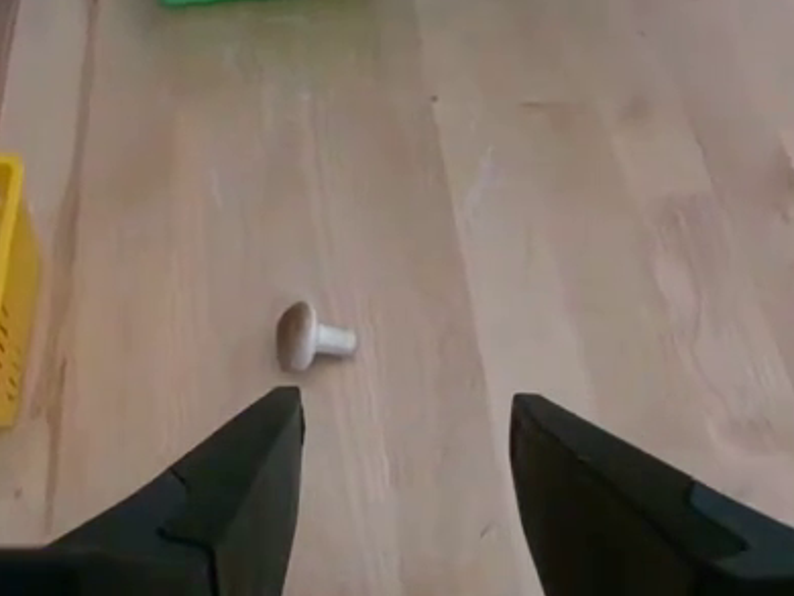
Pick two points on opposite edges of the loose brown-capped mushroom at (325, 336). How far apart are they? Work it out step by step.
Physical span: about 3.6 cm
Edge pixels: (277, 336), (357, 336)
Apparent span = 357 - 277 = 80 px
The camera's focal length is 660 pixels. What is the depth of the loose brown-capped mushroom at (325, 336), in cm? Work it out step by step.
Depth = focal length * physical span / apparent span = 660 * 3.6 / 80 = 29.7 cm
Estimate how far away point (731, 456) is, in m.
0.287
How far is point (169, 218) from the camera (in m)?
0.329
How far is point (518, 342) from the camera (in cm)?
30.6
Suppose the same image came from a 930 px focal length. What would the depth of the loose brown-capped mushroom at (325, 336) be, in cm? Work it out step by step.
Depth = focal length * physical span / apparent span = 930 * 3.6 / 80 = 41.9 cm
